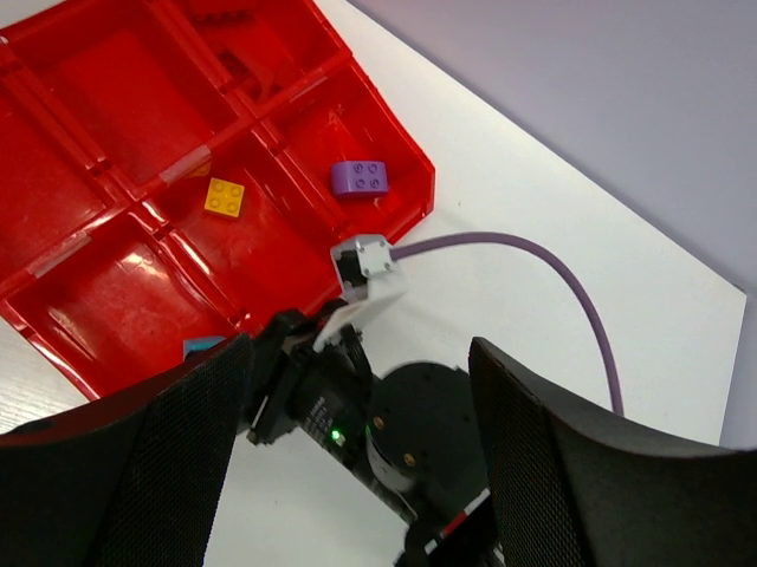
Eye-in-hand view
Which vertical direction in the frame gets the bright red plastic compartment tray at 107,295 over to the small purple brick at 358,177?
up
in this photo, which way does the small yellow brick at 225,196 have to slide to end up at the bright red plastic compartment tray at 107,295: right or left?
left
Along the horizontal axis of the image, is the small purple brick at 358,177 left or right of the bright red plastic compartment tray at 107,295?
right
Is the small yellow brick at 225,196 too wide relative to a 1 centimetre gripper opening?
yep
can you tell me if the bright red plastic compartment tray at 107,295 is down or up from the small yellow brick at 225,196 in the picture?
down
